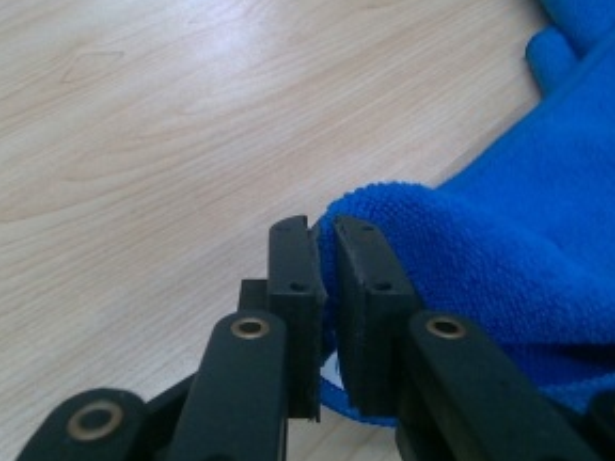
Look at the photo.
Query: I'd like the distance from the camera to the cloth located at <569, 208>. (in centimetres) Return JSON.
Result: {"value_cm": 16.6}
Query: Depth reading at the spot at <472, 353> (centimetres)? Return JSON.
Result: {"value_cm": 6.6}
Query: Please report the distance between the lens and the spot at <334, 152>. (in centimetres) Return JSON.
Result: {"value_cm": 18.9}
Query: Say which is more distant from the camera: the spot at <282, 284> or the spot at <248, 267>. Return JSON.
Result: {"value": "spot at <248, 267>"}
